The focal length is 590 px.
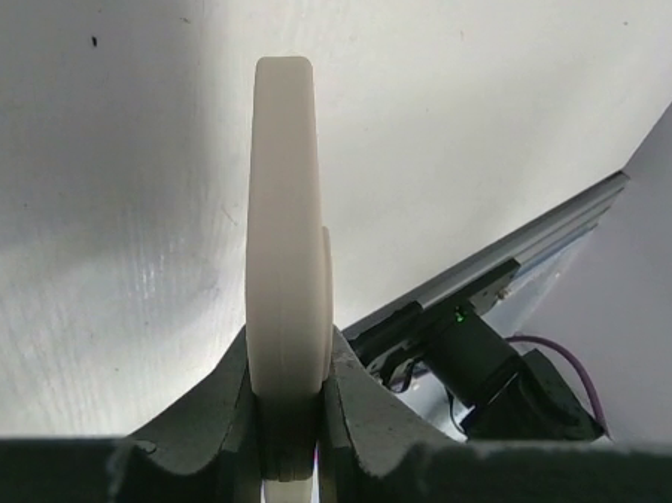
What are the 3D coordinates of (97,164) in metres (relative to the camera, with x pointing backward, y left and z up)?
(-0.154, 0.064, 0.023)

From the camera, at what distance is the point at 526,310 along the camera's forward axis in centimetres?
77.8

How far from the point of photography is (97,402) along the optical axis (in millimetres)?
236

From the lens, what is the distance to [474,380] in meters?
0.46

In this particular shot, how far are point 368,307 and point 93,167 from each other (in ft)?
0.82

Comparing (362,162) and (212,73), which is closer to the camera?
(212,73)

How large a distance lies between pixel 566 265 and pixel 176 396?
58.7 centimetres

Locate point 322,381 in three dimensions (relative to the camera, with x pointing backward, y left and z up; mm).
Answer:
(-100, 2, -22)

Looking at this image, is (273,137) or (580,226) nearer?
(273,137)

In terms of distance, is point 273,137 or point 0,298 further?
point 0,298

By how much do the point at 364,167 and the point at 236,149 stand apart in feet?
0.26

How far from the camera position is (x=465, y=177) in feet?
1.11

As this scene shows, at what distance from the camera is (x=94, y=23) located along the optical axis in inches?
5.02

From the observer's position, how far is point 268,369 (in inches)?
3.71

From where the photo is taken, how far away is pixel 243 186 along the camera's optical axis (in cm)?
20.5

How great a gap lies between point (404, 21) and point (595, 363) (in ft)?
2.27

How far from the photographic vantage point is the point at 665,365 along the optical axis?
27.86 inches

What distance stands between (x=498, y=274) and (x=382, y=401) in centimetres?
43.6

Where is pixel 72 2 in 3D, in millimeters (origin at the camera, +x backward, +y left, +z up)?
(-121, 56, 53)

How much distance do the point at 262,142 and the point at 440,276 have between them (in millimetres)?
348

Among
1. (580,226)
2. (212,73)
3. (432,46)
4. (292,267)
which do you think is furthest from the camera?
(580,226)

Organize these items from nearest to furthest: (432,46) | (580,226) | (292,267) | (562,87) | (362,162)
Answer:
(292,267) → (432,46) → (362,162) → (562,87) → (580,226)

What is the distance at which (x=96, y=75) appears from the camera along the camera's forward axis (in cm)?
13.6
